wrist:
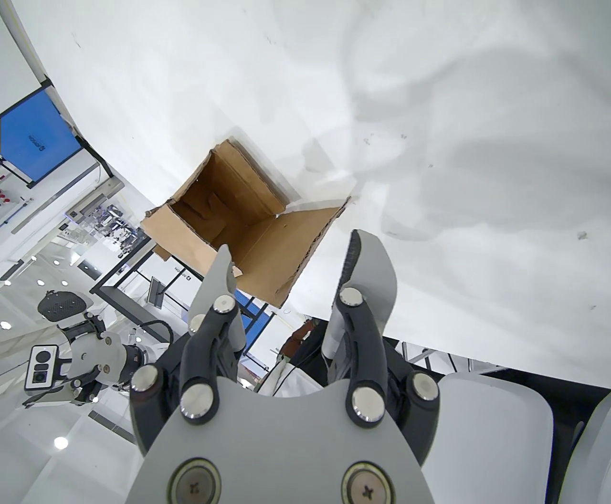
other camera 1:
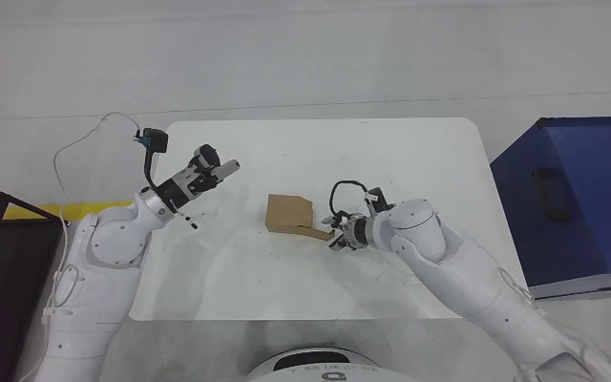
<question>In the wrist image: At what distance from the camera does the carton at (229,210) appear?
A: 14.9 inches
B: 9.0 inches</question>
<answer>B: 9.0 inches</answer>
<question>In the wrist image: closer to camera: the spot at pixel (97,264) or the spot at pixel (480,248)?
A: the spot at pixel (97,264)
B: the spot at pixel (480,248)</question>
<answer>B: the spot at pixel (480,248)</answer>
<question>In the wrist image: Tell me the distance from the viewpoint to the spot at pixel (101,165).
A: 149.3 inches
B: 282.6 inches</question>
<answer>A: 149.3 inches</answer>
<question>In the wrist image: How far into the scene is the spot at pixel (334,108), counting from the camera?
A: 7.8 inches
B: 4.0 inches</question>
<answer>B: 4.0 inches</answer>
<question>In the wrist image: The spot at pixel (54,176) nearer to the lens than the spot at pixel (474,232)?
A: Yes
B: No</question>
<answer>B: No</answer>
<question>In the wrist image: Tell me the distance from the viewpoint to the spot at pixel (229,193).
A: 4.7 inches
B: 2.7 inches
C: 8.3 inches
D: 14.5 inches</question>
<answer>C: 8.3 inches</answer>
